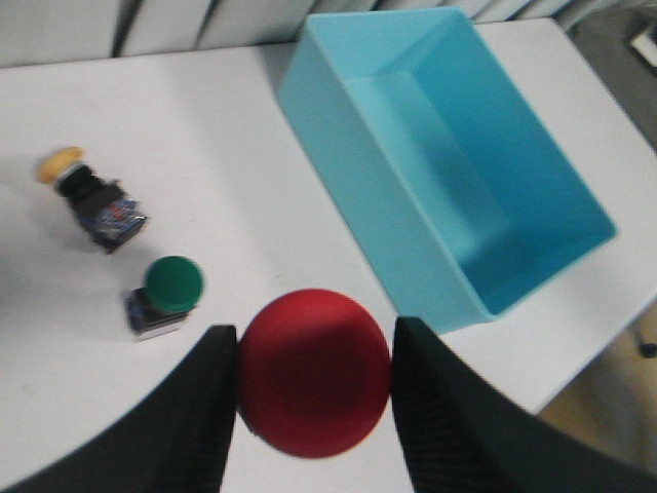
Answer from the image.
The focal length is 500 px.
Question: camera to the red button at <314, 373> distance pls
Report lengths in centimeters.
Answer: 11.3

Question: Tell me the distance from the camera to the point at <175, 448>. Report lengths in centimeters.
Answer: 7.0

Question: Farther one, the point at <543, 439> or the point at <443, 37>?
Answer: point at <443, 37>

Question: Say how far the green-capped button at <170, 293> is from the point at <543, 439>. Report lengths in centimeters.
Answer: 28.2

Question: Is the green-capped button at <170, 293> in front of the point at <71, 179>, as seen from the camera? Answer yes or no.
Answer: yes

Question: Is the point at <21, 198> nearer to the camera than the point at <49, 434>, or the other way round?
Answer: point at <49, 434>

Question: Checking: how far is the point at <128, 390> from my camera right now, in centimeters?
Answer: 35.2

